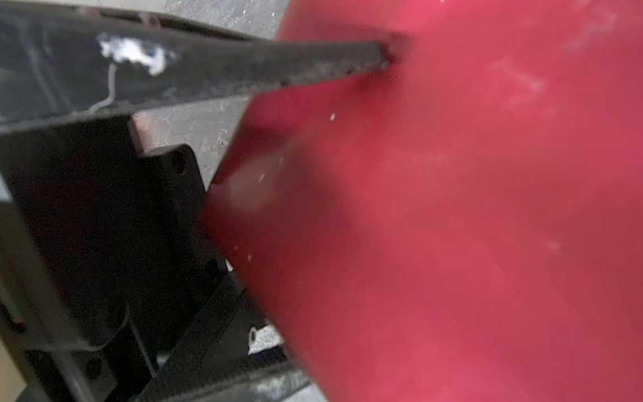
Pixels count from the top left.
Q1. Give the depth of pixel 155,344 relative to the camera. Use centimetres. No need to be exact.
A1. 12 cm.

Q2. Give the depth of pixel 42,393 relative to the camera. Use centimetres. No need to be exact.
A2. 10 cm.

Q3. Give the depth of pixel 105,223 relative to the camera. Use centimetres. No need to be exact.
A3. 10 cm.

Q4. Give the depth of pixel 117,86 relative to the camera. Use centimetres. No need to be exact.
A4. 7 cm.

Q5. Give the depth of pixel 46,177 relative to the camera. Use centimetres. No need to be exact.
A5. 9 cm.

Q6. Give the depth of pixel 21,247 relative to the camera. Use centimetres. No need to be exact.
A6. 8 cm.

